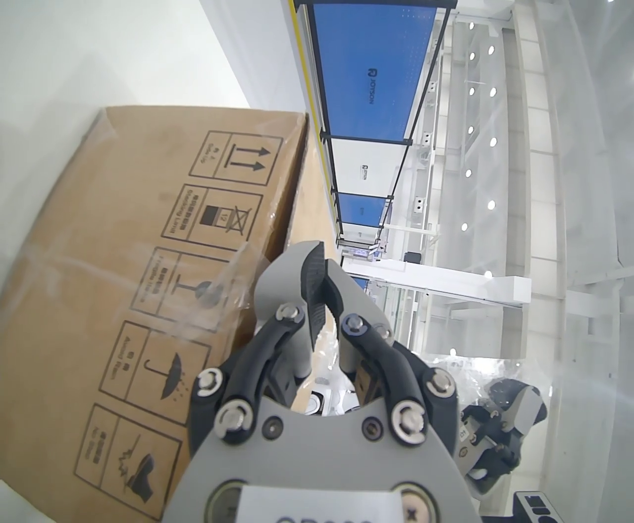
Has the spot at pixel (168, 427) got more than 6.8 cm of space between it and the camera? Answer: Yes.
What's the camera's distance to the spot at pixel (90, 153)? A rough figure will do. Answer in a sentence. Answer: The distance from the camera to the spot at pixel (90, 153) is 15 cm.
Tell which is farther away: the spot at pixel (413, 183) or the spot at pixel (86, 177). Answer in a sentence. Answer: Of the spot at pixel (413, 183) and the spot at pixel (86, 177), the one with the larger depth is the spot at pixel (413, 183).
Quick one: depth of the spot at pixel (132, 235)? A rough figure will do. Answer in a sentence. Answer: The camera sees the spot at pixel (132, 235) at a depth of 12 cm.
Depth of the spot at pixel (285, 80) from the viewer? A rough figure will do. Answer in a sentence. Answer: Looking through the camera, the spot at pixel (285, 80) is about 182 cm away.
